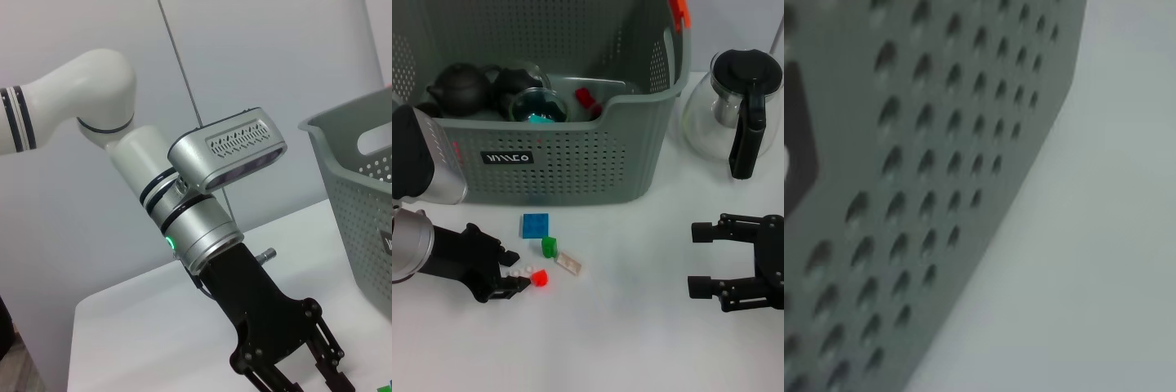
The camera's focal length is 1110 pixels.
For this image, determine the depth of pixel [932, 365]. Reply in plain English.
In camera coordinates, pixel [932, 365] has a depth of 23.6 centimeters.

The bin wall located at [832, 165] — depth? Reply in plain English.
The bin wall located at [832, 165] has a depth from the camera of 14.6 centimeters.

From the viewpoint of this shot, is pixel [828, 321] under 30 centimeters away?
yes

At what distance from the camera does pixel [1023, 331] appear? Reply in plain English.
The image puts pixel [1023, 331] at a depth of 24.2 centimeters.

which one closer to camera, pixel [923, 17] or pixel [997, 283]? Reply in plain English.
Between pixel [923, 17] and pixel [997, 283], the lens is nearest to pixel [923, 17].

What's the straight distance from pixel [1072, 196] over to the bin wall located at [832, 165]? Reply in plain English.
Straight-line distance, pixel [1072, 196] to the bin wall located at [832, 165]: 12.9 centimeters.

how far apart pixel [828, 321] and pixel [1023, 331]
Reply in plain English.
Straight-line distance, pixel [828, 321] to pixel [1023, 331]: 8.4 centimeters.

